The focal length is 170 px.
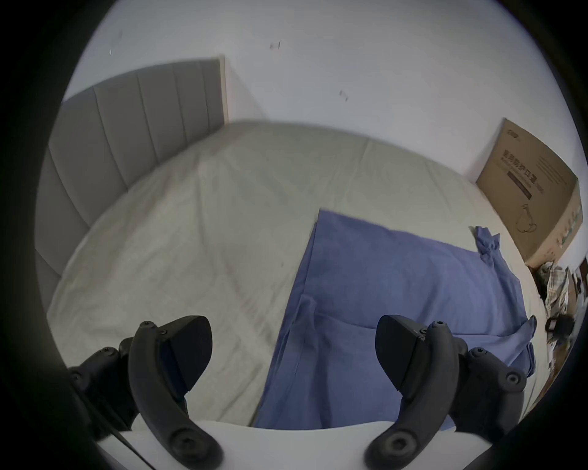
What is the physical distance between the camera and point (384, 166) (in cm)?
46.5

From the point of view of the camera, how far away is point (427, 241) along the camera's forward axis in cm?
27.3

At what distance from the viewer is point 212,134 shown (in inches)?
24.48

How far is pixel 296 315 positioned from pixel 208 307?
0.348ft

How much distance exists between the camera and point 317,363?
15.0 centimetres

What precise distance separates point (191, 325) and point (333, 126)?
35.34 inches

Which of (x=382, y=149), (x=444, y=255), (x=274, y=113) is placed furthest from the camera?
(x=274, y=113)

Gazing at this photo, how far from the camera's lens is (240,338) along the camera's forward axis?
0.163m

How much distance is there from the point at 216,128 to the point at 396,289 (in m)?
0.918

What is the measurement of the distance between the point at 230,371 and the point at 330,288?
0.155m

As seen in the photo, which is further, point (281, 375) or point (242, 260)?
point (242, 260)

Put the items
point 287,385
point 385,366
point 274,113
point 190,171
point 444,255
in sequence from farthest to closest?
point 274,113, point 190,171, point 444,255, point 287,385, point 385,366

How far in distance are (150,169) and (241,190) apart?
0.394 meters

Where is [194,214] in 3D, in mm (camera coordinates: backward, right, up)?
(-281, -182, 39)

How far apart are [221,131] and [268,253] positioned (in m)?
0.707

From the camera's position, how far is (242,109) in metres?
0.725

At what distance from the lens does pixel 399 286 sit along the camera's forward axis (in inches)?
8.36

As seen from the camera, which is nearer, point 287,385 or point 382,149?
point 287,385

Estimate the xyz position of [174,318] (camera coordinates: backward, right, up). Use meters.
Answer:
(-0.164, -0.149, -0.103)

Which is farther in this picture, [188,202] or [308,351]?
[188,202]

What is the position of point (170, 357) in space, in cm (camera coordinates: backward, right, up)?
(-4.6, -4.9, -4.8)

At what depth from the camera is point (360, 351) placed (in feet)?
0.519

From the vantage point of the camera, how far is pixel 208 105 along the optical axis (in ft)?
1.862
